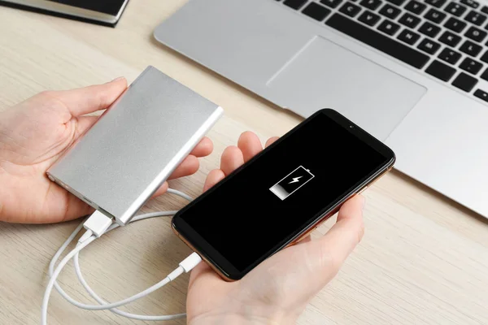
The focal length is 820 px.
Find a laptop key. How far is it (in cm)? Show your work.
Position in the image: (378, 41)
Opposite edges: (329, 18), (426, 62)
Apparent size = √((426 − 329)² + (62 − 18)²) = 107 px
Actual size ≈ 9.2 cm
Depth = focal length × actual size / apparent size = 820 × 9.2 / 107 = 70.5 cm
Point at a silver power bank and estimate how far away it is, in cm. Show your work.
Position in the image: (135, 145)
Opposite edges: (78, 197), (195, 93)
Apparent size = √((195 − 78)² + (197 − 93)²) = 157 px
Actual size ≈ 11.3 cm
Depth = focal length × actual size / apparent size = 820 × 11.3 / 157 = 59.0 cm
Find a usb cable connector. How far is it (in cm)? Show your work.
Position in the image: (96, 225)
Opposite edges: (78, 240), (106, 216)
Apparent size = √((106 − 78)² + (240 − 216)²) = 37 px
Actual size ≈ 2.6 cm
Depth = focal length × actual size / apparent size = 820 × 2.6 / 37 = 57.6 cm
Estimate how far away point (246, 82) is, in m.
0.684
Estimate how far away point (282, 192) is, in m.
0.577
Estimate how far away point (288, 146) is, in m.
0.599
